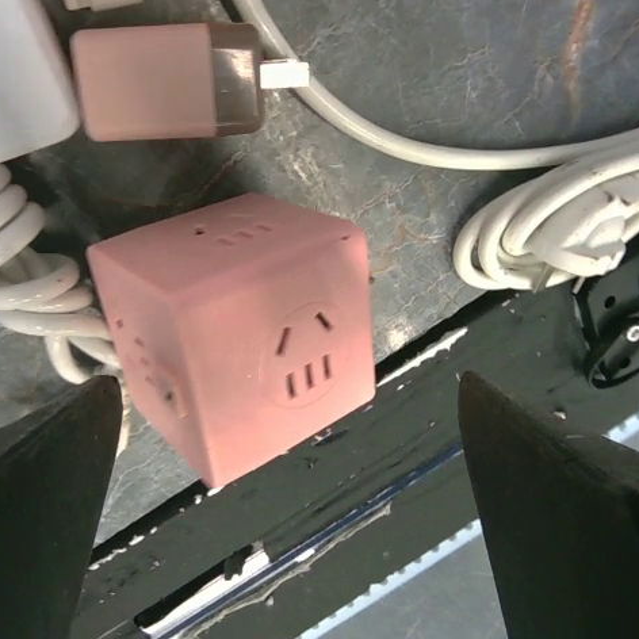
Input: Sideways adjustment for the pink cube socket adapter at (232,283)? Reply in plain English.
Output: Approximately 1.2 cm to the left.
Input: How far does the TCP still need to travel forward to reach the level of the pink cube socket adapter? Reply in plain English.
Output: Estimated 0.8 cm.
